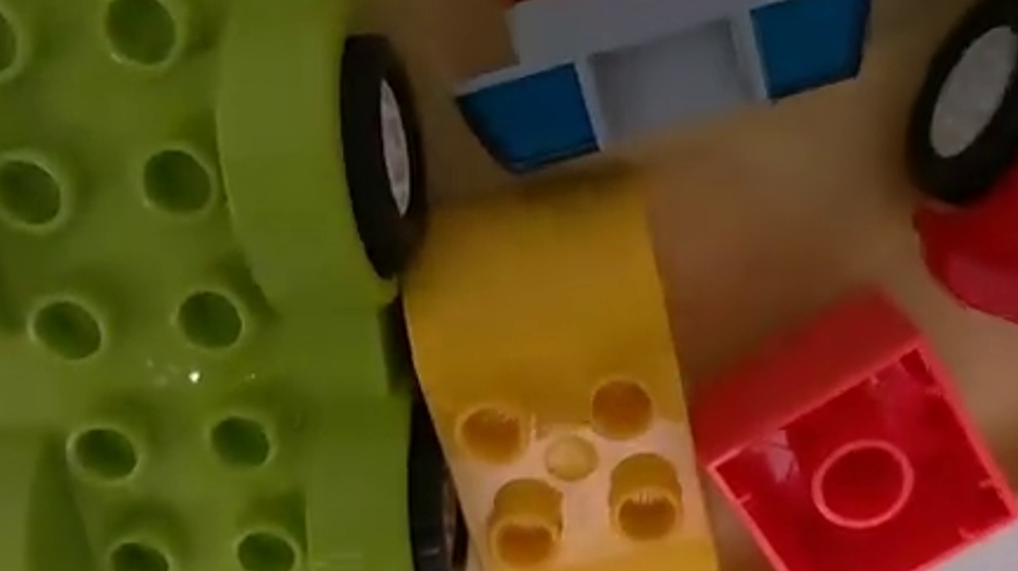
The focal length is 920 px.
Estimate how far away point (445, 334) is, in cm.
11.3
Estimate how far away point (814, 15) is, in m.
0.107
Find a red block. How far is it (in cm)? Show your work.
Location: (859, 459)
Opposite edges: (746, 520), (954, 395)
Apparent size = sqrt((954 - 746)^2 + (520 - 395)^2) = 243 px
Real size ≈ 3.2 cm
Distance = focal length * real size / apparent size = 920 * 3.2 / 243 = 12.1 cm
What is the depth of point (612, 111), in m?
0.110
